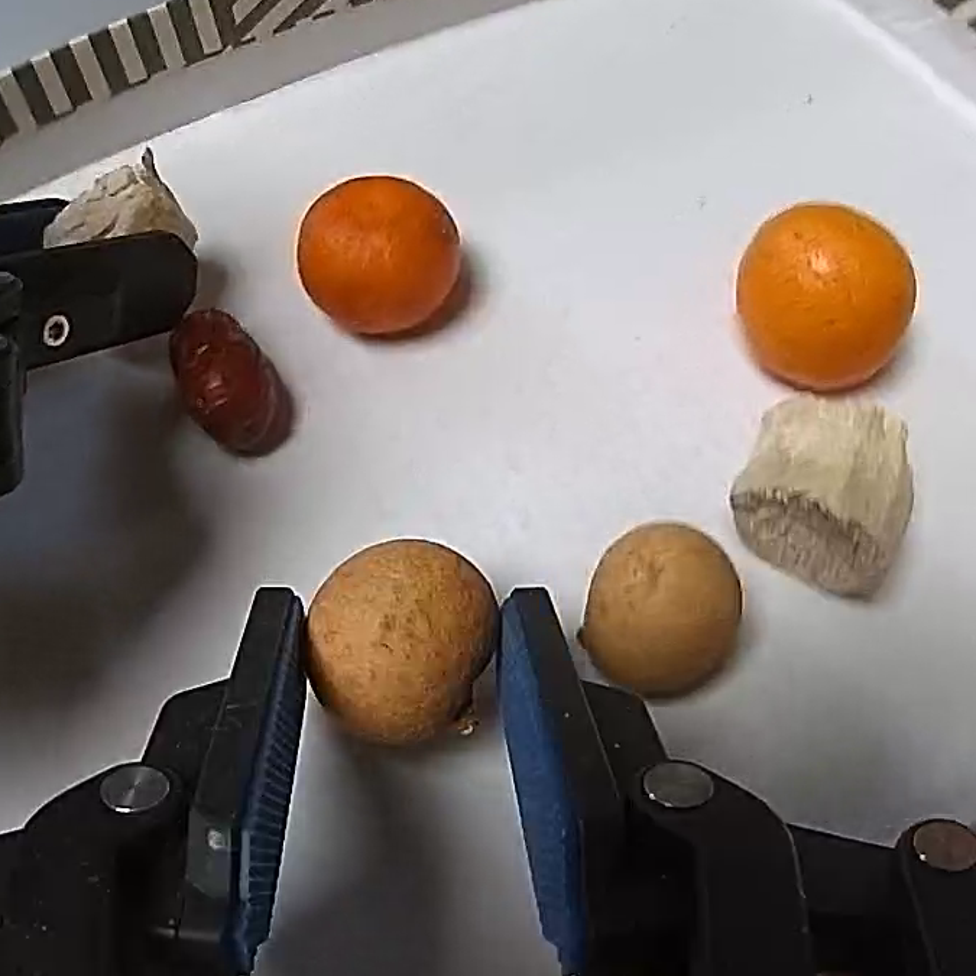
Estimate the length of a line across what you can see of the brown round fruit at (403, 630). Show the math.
True size ~ 2.8 cm
Opposite edges: (403, 540), (403, 748)
Apparent size = 748 - 540 = 208 px
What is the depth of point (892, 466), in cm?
11.5
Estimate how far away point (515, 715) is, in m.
0.10
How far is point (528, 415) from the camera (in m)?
0.16
